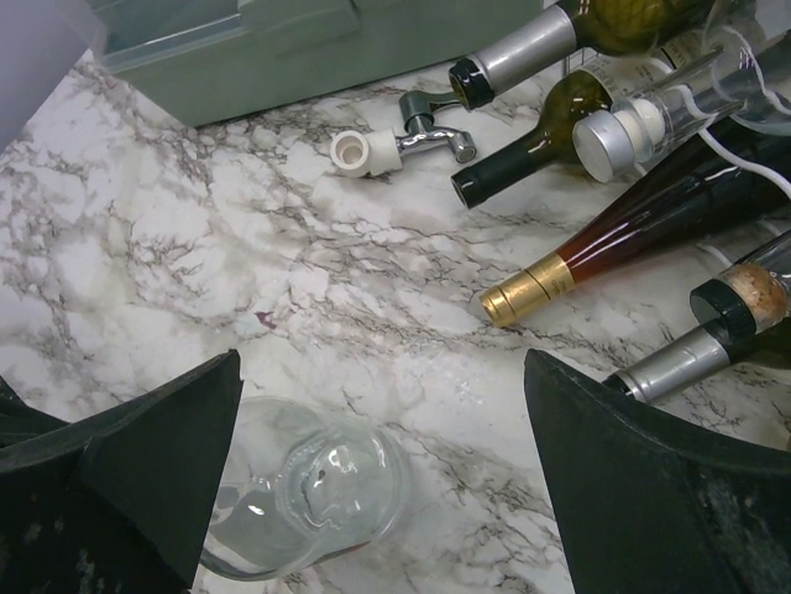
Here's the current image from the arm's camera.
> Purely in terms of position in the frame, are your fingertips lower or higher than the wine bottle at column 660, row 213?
lower
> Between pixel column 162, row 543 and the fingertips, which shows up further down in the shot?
pixel column 162, row 543
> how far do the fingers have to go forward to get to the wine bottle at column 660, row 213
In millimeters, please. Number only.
165
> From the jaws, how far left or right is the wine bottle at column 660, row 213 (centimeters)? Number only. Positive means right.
17.8
